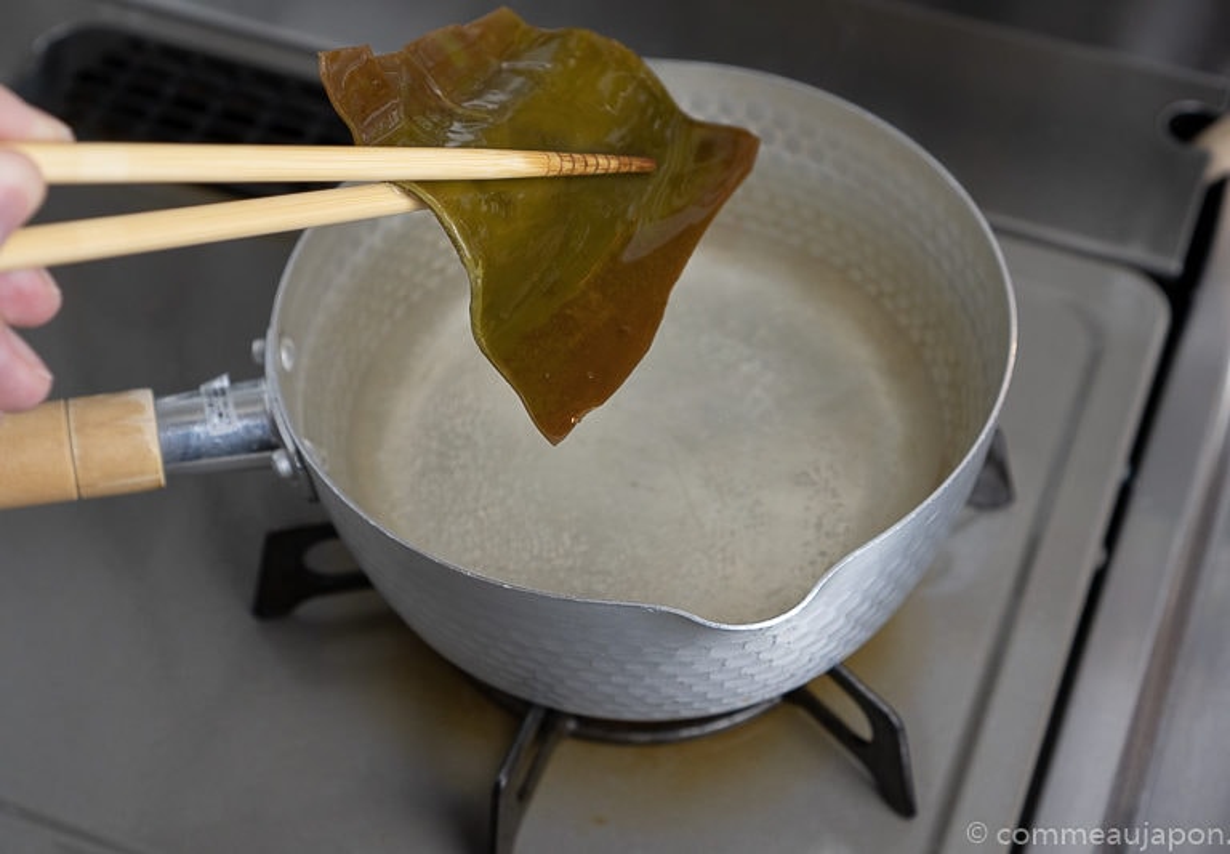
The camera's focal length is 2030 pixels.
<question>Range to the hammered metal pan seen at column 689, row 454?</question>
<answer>Roughly 52 cm</answer>
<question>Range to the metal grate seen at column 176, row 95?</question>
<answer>Roughly 61 cm</answer>
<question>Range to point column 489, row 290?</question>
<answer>Roughly 45 cm</answer>
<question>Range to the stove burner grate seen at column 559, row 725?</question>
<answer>Roughly 48 cm</answer>
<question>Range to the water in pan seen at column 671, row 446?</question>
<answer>Roughly 52 cm</answer>
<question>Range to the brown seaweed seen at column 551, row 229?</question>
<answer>Roughly 46 cm</answer>
